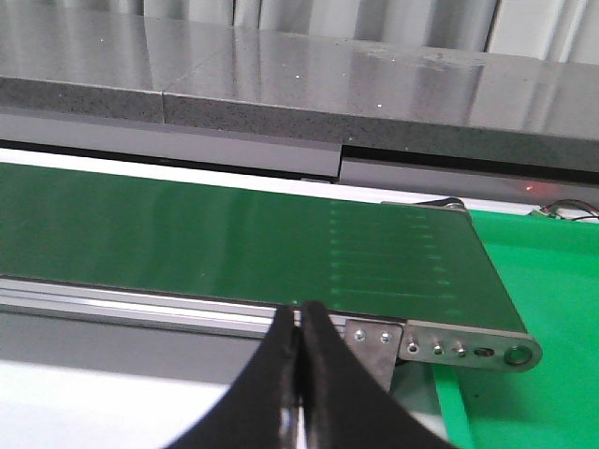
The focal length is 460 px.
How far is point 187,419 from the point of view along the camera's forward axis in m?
0.28

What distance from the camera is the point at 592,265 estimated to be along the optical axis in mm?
475

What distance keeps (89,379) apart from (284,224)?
0.560ft

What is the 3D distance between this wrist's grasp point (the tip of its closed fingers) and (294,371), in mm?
34

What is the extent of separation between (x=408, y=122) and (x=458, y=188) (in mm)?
123

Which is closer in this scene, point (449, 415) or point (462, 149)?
point (449, 415)

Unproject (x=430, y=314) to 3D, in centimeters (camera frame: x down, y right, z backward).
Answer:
(6.1, 8.1, -28.0)

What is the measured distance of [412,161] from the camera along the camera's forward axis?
1.953 ft

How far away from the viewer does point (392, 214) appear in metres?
0.39

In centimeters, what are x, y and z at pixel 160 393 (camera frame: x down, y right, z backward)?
(11.6, -8.8, -30.0)

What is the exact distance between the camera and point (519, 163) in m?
0.56

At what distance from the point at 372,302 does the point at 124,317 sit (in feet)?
0.50

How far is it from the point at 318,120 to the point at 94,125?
278mm

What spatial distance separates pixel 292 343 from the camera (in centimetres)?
9.1

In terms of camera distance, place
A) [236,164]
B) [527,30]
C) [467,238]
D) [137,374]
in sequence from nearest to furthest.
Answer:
1. [137,374]
2. [467,238]
3. [236,164]
4. [527,30]

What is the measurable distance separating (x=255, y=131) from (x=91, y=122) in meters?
0.20

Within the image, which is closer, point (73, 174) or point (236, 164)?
point (73, 174)

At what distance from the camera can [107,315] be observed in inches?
11.25

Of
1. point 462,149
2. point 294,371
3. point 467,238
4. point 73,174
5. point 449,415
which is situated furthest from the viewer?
point 462,149

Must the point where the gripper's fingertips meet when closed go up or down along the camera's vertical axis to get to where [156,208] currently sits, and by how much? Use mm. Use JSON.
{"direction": "up", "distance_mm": 36}

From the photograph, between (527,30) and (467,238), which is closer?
(467,238)

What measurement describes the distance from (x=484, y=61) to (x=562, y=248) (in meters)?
0.60

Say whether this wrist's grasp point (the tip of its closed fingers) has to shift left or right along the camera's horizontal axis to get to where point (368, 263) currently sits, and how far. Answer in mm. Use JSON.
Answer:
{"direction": "right", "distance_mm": 48}

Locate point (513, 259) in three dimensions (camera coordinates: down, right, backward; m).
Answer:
(0.047, 0.220, -0.471)

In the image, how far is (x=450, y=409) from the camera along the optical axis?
0.908ft

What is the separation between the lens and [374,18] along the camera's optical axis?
1.03 meters

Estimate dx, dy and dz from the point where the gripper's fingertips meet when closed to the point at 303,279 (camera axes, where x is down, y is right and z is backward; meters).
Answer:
(0.011, 0.002, -0.185)
